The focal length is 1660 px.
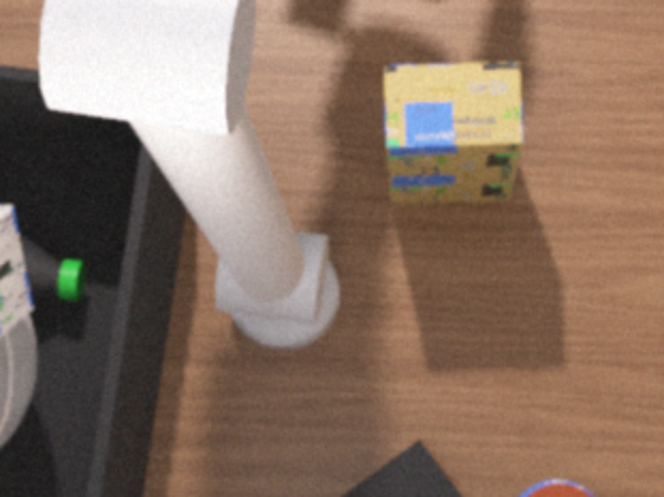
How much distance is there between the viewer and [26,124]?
131.4 cm

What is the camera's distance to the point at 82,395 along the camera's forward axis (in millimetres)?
1305

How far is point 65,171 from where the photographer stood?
52.69 inches

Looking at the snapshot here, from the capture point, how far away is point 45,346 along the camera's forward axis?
1313mm

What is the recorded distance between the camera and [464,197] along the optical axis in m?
1.302

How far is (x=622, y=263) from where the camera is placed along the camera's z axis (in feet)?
4.280
